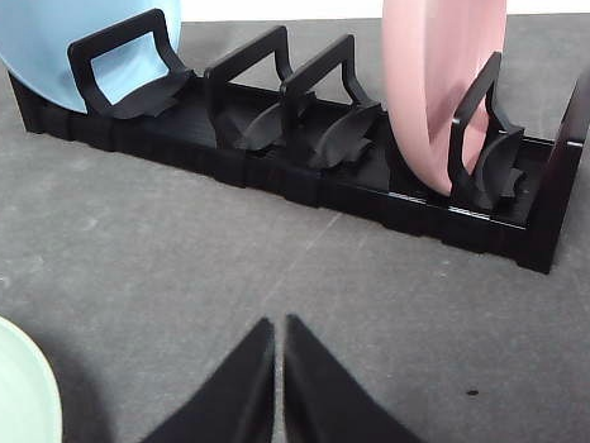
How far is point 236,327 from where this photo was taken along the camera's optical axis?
0.937ft

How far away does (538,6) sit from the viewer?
675mm

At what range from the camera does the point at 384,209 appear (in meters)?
0.346

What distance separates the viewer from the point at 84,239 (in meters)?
0.346

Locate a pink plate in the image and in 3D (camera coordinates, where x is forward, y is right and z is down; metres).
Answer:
(443, 37), at (0.363, 0.094, -0.117)

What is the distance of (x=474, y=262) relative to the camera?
32.2cm

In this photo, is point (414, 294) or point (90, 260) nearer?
point (414, 294)

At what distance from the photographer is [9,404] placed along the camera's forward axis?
242 mm

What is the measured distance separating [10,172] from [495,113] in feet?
1.129

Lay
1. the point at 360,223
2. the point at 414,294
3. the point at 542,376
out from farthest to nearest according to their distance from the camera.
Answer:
the point at 360,223 → the point at 414,294 → the point at 542,376

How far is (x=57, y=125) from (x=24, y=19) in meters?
0.082

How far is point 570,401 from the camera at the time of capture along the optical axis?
0.249 m

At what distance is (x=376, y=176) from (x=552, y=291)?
133 millimetres

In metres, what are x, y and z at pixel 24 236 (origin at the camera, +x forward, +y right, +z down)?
(0.349, -0.166, 0.009)

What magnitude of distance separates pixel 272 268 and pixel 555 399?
0.149m

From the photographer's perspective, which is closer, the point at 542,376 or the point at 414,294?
the point at 542,376

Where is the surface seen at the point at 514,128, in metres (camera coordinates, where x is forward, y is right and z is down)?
(0.395, 0.150, -0.064)

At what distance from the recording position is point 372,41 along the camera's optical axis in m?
0.620
